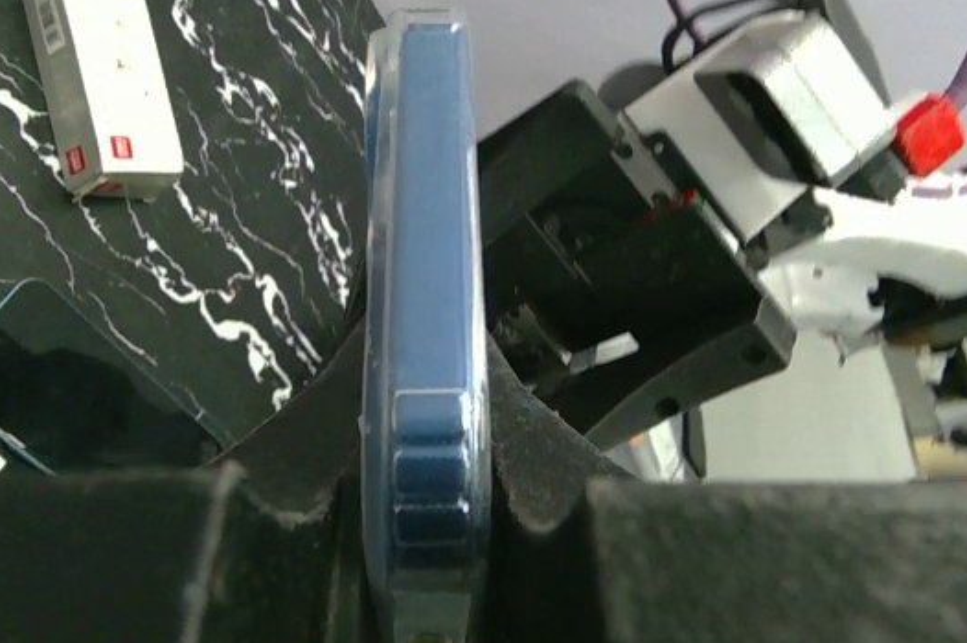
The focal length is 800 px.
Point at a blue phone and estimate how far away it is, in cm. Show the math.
Pixel: (427, 384)
Endpoints: (366, 334), (484, 334)
Size in pixels = 484 - 366 = 118 px
Physical size ≈ 1.1 cm
Depth = focal length × physical size / size in pixels = 800 × 1.1 / 118 = 7.5 cm
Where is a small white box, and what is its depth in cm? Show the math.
Pixel: (92, 32)
Endpoints: (46, 97), (163, 72)
Size in pixels = √((163 - 46)² + (97 - 72)²) = 120 px
Physical size ≈ 6.1 cm
Depth = focal length × physical size / size in pixels = 800 × 6.1 / 120 = 40.7 cm
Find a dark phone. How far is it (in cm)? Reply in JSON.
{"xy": [37, 381], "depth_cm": 36.3}
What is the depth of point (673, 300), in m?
0.265
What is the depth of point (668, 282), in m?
0.261
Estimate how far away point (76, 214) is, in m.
0.411
